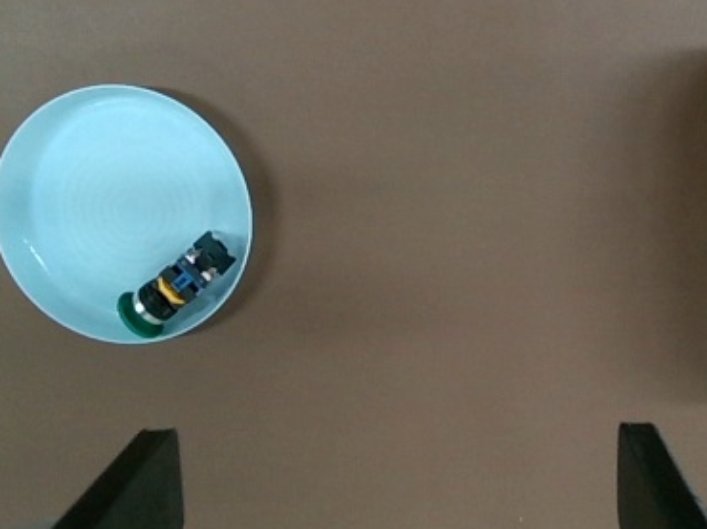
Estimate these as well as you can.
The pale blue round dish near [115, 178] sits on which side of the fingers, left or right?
Left, as far as I can tell.

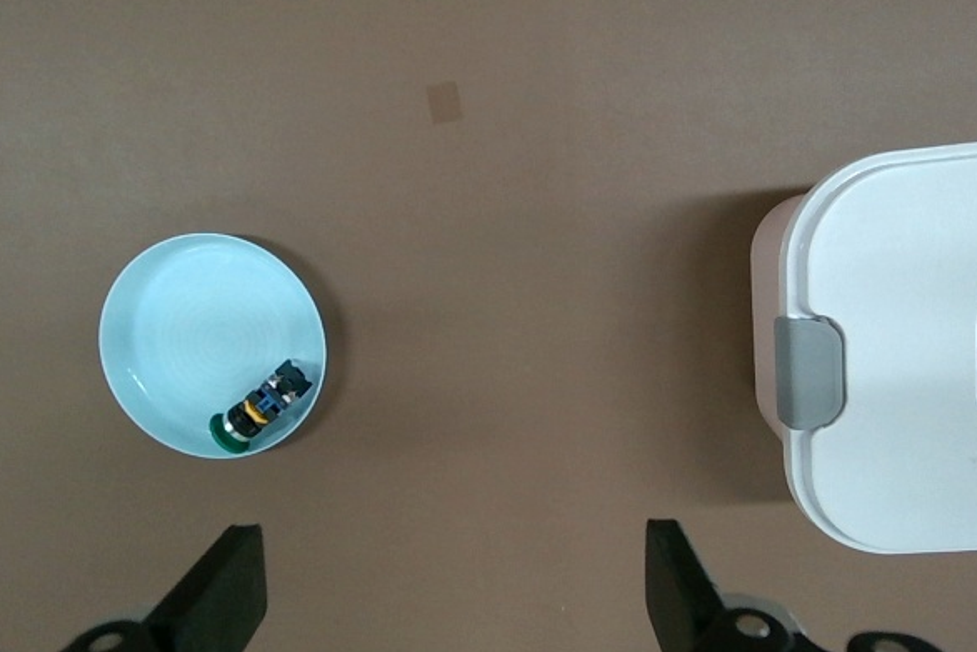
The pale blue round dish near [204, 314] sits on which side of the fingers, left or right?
Left, as far as I can tell.

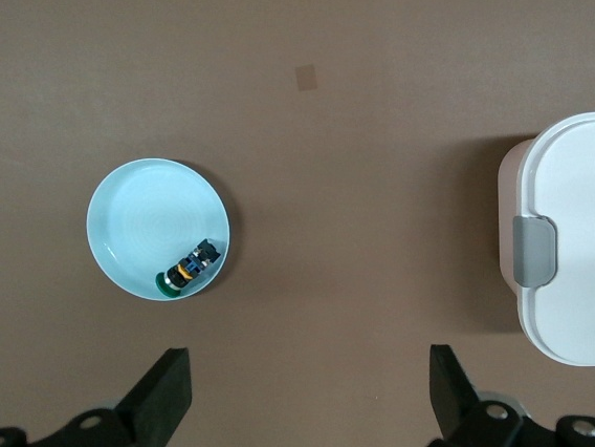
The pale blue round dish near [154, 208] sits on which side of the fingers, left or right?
Left, as far as I can tell.

